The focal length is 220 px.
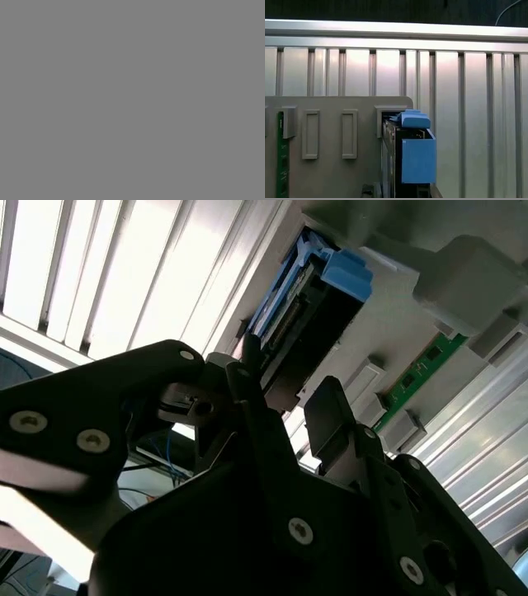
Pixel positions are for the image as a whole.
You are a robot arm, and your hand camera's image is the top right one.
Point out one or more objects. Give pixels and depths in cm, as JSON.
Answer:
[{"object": "grey holder", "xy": [327, 186], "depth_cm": 27.0}, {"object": "disk", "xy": [417, 157], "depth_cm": 12.3}]

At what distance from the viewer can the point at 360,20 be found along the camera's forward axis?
3.660ft

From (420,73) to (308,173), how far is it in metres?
0.190

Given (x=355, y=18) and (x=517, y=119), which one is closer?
(x=517, y=119)

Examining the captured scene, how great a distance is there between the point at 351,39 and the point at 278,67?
100 mm

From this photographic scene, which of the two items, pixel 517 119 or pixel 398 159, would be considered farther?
pixel 517 119

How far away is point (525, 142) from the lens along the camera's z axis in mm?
314

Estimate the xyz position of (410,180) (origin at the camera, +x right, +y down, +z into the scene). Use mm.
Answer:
(8, 44, 122)

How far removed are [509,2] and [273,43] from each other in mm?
1293

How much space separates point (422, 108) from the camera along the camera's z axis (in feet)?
0.984

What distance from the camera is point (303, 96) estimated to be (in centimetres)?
27.6

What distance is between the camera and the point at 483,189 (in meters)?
0.304

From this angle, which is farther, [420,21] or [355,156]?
[420,21]

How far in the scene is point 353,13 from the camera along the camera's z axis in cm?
111.3

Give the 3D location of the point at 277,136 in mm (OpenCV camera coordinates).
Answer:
(-138, 43, 253)

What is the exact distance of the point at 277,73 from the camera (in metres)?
0.279

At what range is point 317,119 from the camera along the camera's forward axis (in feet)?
0.883

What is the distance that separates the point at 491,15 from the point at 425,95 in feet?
3.617
